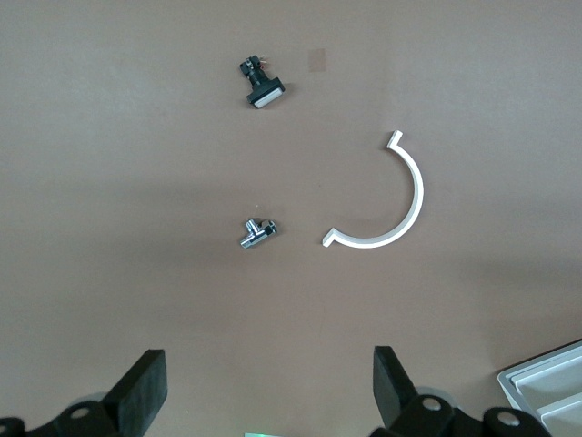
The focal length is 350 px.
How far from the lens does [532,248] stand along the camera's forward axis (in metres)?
0.52

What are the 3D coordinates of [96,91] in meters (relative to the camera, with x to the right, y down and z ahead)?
(-0.291, -0.193, 0.517)

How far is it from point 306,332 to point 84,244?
39.4cm

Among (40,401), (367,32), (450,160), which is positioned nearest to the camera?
(367,32)

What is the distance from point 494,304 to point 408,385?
513 mm

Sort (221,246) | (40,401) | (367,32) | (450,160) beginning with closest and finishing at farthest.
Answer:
1. (367,32)
2. (450,160)
3. (221,246)
4. (40,401)

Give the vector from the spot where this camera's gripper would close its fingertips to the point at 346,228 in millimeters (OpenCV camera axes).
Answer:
(91, -52, 371)

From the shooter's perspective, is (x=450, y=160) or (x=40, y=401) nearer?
(x=450, y=160)

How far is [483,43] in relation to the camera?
1.513ft

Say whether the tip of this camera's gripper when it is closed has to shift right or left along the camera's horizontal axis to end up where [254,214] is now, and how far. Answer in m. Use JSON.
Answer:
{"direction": "left", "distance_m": 0.050}

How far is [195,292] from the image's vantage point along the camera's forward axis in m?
0.58

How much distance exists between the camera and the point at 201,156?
0.53 m

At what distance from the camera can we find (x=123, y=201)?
0.55 meters

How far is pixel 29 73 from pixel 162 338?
18.13 inches

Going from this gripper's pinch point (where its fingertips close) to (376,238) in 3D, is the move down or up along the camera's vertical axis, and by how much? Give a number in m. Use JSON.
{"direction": "up", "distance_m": 0.039}

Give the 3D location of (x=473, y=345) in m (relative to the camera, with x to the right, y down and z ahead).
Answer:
(0.289, 0.198, 0.563)

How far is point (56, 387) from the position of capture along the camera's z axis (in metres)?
0.65

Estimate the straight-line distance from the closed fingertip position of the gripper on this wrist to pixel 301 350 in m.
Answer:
0.45

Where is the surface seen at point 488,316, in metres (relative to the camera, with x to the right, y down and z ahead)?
(0.306, 0.148, 0.550)

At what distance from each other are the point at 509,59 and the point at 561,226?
24.8 centimetres

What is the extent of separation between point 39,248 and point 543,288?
81.0 centimetres

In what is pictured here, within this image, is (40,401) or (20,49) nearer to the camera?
(20,49)

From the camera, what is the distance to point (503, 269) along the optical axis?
1.740ft

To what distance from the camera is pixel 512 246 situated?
0.52m

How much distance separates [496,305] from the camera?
21.44 inches

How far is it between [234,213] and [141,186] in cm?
15.1
